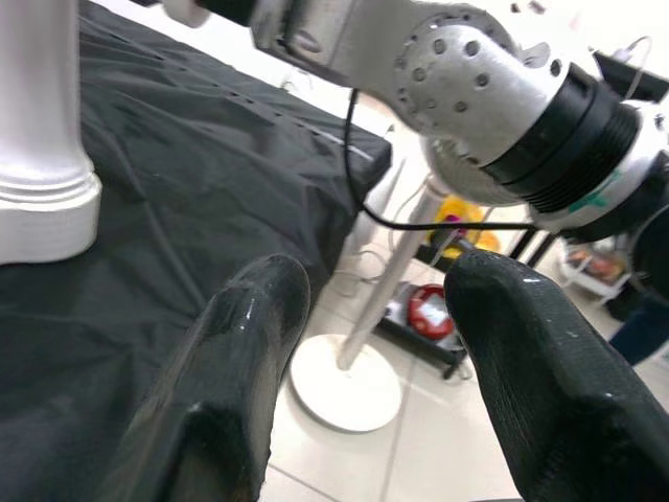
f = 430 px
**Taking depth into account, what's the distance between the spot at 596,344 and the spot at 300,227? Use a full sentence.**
Going straight from the spot at 596,344 to the spot at 300,227 covers 33.5 cm.

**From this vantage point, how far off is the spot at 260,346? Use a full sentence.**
In camera coordinates, the spot at 260,346 has a depth of 6.6 cm.

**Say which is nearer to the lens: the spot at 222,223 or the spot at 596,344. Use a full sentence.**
Between the spot at 222,223 and the spot at 596,344, the one that comes first in depth is the spot at 596,344.

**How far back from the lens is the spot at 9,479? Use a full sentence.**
The camera is separated from the spot at 9,479 by 14.5 cm.

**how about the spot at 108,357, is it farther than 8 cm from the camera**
Yes

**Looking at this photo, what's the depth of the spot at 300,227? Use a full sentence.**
From the lens, the spot at 300,227 is about 38.7 cm away.

